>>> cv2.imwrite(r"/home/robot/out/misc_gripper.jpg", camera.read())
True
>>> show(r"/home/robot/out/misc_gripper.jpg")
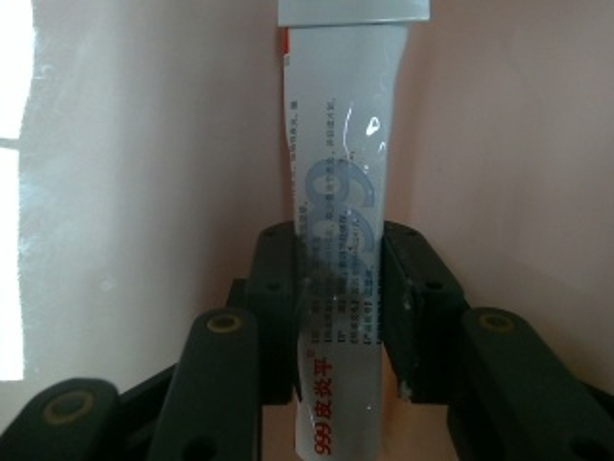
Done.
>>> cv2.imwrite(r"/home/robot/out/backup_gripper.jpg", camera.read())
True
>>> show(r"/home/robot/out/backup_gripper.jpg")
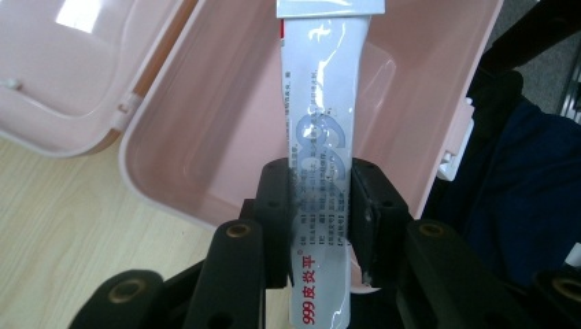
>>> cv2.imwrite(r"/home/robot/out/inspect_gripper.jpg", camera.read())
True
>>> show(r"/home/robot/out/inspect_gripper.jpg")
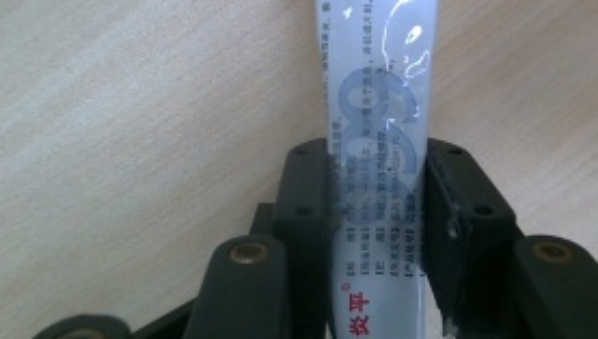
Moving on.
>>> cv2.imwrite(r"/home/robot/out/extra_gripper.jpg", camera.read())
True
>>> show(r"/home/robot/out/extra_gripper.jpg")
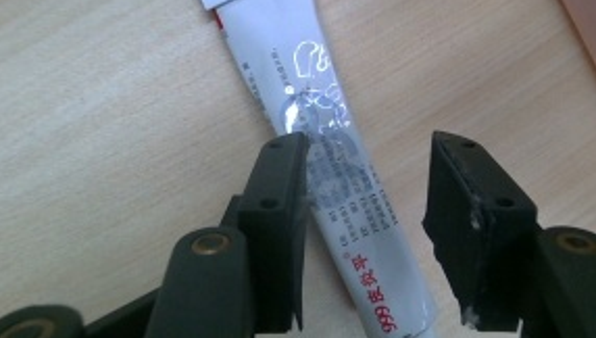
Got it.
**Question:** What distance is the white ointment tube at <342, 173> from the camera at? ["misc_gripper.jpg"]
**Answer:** Around 9.1 cm

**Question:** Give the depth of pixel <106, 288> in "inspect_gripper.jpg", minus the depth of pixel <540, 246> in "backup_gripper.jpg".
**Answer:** -19.2 cm

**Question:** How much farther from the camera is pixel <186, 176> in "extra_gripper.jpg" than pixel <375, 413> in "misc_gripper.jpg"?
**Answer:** 2.7 cm

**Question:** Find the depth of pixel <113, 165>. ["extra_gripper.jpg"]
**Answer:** Around 12.4 cm

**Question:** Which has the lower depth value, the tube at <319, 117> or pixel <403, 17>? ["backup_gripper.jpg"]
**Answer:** The tube at <319, 117>

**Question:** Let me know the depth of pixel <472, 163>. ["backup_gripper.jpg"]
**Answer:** Around 36.5 cm

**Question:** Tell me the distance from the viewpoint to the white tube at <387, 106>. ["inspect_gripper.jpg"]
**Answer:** Around 8.8 cm

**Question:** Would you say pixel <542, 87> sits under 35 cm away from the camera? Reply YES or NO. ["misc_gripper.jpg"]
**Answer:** YES

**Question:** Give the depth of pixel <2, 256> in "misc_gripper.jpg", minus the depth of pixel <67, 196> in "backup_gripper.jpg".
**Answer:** -15.3 cm

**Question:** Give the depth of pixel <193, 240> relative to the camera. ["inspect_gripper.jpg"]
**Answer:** Around 12.9 cm

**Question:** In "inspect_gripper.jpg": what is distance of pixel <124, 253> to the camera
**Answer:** Around 12.7 cm

